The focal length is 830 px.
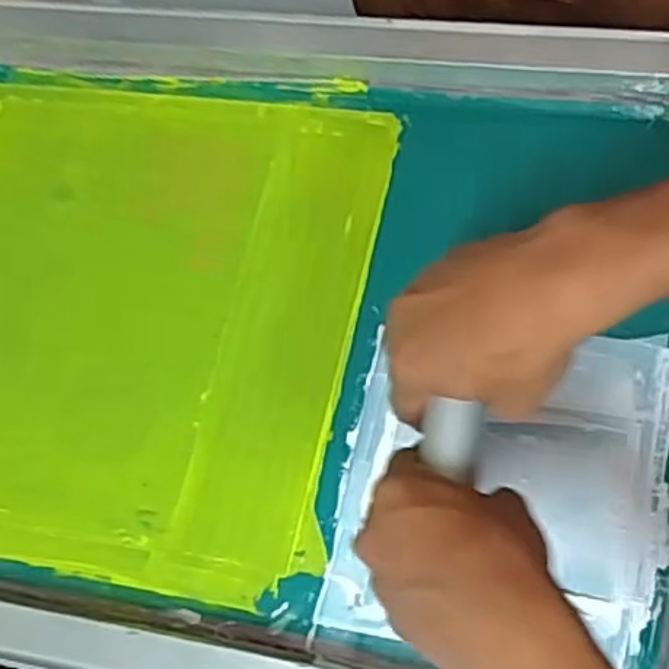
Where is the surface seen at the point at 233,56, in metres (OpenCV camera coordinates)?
(-0.067, -0.199, 0.642)

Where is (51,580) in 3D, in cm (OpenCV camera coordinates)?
(-17.5, 15.8, 55.6)

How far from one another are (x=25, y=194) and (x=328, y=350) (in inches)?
10.53

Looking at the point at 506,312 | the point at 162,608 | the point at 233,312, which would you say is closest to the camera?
the point at 506,312

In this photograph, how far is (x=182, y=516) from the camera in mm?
545

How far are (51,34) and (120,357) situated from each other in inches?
10.74

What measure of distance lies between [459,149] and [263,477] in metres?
0.261

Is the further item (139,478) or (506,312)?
(139,478)

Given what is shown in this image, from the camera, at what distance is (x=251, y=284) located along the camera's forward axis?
23.07 inches

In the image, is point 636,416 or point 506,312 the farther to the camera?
point 636,416

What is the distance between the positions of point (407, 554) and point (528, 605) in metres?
0.057

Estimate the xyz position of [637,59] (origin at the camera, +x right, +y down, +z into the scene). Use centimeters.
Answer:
(20.0, -18.0, 53.4)

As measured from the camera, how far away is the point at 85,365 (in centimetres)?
60.5

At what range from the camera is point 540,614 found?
11.09 inches

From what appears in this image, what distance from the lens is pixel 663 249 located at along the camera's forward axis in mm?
296

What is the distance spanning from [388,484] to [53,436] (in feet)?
1.044

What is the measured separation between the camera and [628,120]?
0.553m

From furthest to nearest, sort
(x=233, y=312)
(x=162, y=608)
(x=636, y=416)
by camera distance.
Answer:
1. (x=233, y=312)
2. (x=162, y=608)
3. (x=636, y=416)

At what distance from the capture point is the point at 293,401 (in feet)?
1.793

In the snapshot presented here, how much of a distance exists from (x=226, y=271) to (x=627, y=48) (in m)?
0.308

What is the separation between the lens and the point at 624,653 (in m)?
0.430

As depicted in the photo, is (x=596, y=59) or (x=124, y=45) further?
(x=124, y=45)

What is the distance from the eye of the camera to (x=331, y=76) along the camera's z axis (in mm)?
621
